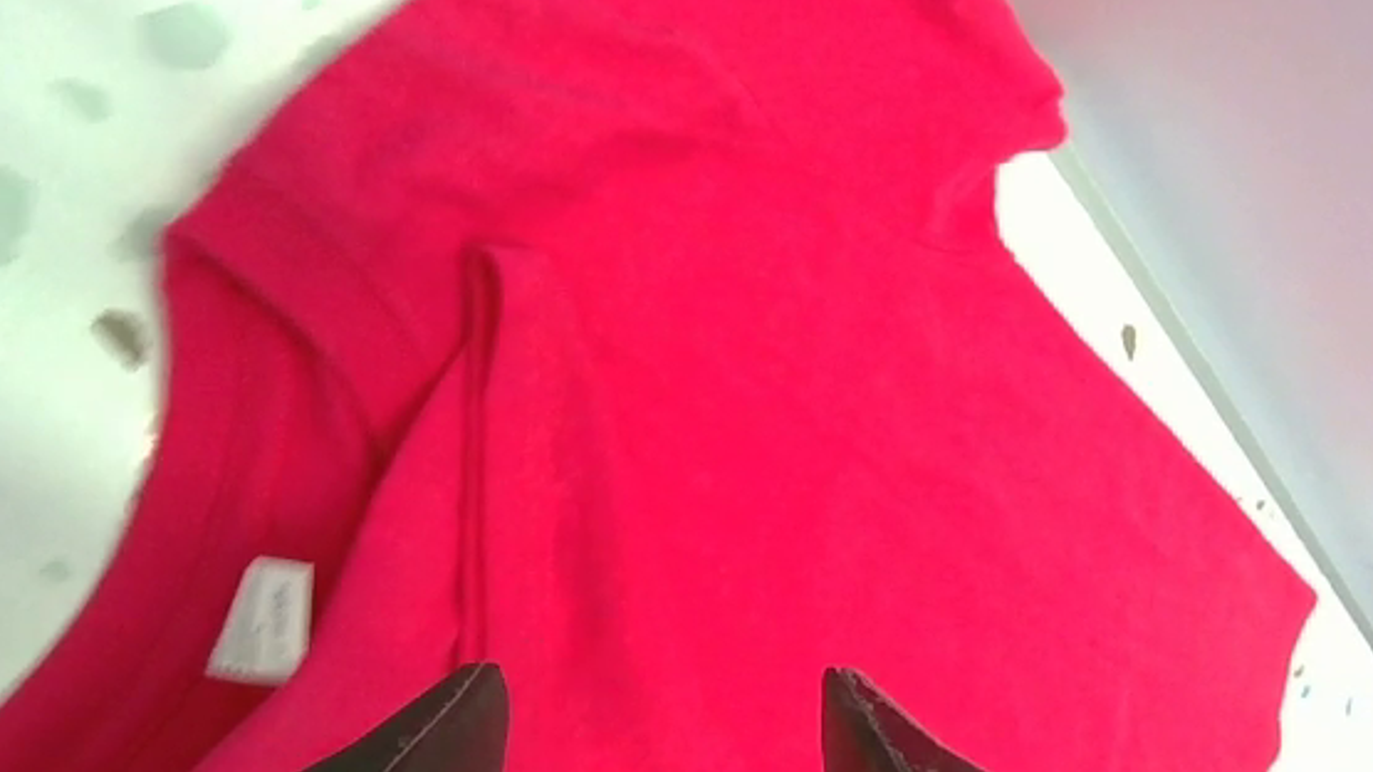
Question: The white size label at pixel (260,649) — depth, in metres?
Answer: I'd say 0.201 m.

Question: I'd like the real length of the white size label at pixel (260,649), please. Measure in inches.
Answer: It comes to about 1.1 in.

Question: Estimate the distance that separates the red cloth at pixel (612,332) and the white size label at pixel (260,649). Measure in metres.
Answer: 0.133 m or so.

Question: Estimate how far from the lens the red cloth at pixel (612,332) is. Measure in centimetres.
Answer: Around 28.2 cm.

